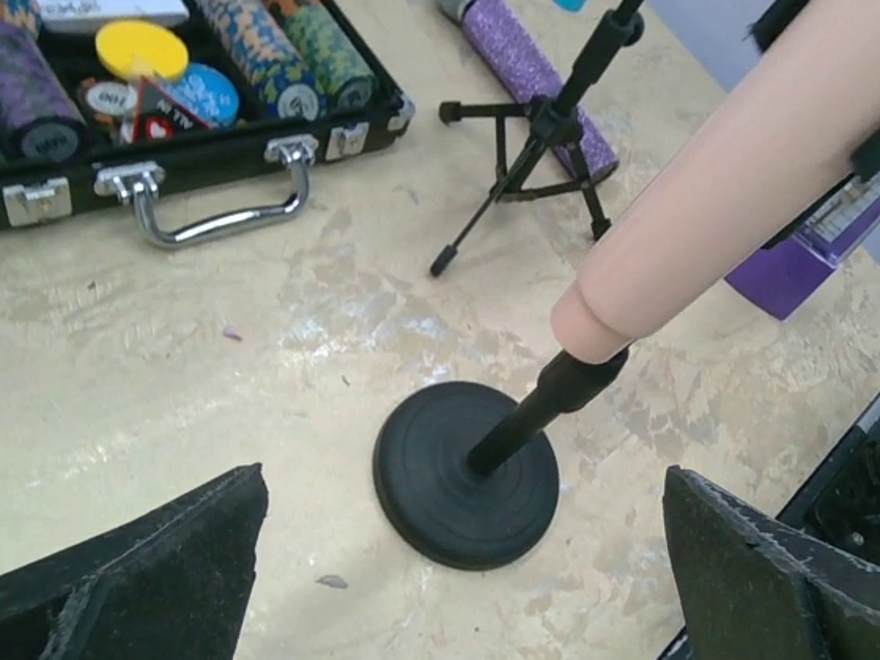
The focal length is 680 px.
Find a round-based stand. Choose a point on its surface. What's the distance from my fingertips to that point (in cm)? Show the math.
Where the fingertips would meet: pixel (463, 479), depth ≈ 14.8 cm
Round-based stand: pixel (473, 520), depth ≈ 36.2 cm
Ahead = object depth - fingertip depth = 36.2 - 14.8 = 21.4 cm
Right of the fingertips ≈ -0.7 cm
Down from the fingertips ≈ 5.7 cm
Distance = √(ahead² + right² + down²) = √(21.4² + (-0.7)² + 5.7²) = 22.2 cm
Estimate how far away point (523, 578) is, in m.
0.373
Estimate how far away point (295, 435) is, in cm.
35.7
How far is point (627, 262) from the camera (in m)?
0.185
